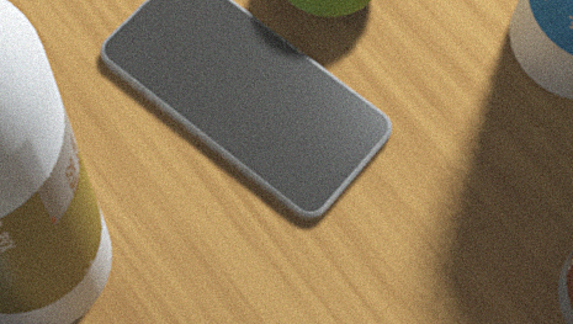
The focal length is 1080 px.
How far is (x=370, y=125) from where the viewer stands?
0.546 m

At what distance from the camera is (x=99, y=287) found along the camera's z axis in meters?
0.508

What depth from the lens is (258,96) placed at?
55.0 cm

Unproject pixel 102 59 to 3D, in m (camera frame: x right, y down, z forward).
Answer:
(-0.094, -0.052, 0.557)

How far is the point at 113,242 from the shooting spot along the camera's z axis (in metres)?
0.526

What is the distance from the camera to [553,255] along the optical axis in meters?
0.531

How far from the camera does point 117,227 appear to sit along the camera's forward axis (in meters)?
0.529

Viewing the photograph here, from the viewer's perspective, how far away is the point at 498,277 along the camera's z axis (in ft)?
1.726

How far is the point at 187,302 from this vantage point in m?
0.515

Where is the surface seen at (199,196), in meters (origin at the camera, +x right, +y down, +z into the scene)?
(-0.043, 0.017, 0.536)

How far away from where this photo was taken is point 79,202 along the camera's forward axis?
42.6cm
